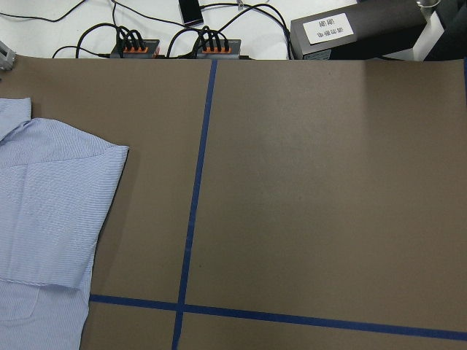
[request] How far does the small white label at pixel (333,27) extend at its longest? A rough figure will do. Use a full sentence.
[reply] The estimated length of the small white label at pixel (333,27) is 8cm.
